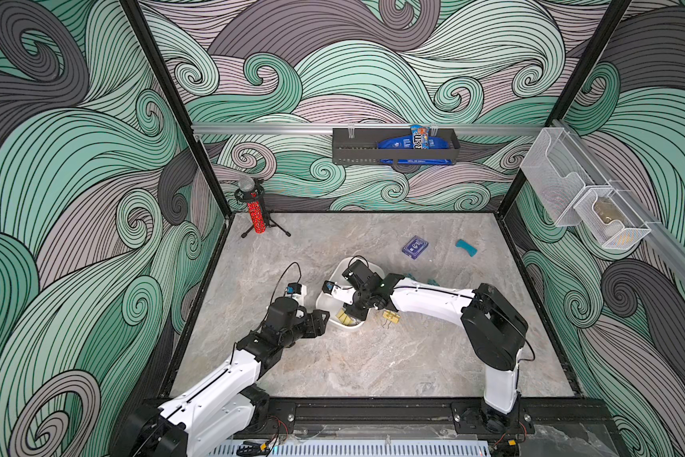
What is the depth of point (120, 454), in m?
0.407
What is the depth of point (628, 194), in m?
0.691
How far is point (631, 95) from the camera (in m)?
0.704
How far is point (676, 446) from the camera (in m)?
0.607
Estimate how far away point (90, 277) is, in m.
0.625
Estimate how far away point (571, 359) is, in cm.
88.8
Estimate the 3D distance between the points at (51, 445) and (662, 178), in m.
1.342
